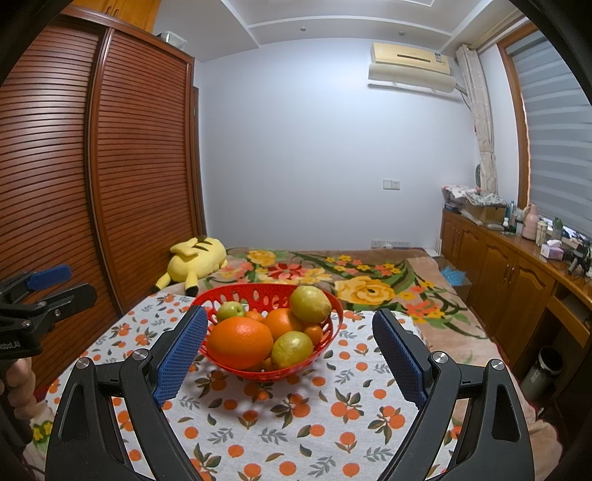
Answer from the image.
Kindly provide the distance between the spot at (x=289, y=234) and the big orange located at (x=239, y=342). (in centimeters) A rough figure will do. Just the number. 210
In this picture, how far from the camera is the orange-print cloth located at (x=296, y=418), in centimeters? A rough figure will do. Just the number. 25
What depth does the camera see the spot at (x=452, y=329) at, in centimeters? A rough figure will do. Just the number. 71
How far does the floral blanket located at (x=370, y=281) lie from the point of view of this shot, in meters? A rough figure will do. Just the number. 1.16
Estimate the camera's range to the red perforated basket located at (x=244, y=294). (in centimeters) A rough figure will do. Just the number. 44
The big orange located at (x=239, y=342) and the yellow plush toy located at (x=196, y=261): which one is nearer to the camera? big orange
